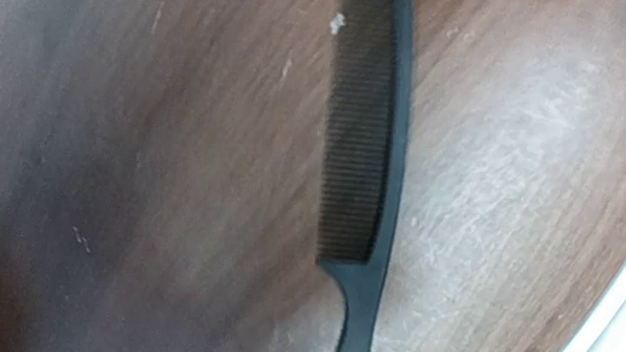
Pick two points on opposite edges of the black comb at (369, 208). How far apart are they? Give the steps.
Real span ≈ 2.7 cm
Opposite edges: (321, 205), (397, 211)
Apparent span = √((397 − 321)² + (211 − 205)²) = 76 px
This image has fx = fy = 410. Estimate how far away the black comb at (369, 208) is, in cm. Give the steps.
Distance from the camera = focal length × real span / apparent span = 410 × 2.7 / 76 = 14.6 cm
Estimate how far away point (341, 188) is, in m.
0.144
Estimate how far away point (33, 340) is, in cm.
14.5
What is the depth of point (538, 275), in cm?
15.2
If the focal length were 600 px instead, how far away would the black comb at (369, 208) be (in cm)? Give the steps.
Distance from the camera = focal length × real span / apparent span = 600 × 2.7 / 76 = 21.3 cm
